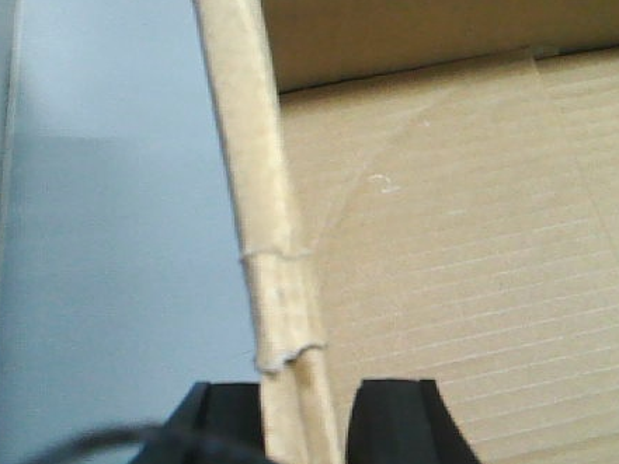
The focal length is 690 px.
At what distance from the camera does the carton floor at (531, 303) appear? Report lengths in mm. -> 298 millimetres
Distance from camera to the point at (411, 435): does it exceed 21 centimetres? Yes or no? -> No
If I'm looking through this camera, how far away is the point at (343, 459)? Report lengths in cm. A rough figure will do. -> 10 centimetres
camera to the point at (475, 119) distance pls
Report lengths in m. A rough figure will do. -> 0.34 metres
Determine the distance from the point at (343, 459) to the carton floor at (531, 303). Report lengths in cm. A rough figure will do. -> 22 centimetres
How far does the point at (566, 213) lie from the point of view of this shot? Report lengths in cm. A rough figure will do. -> 32 centimetres
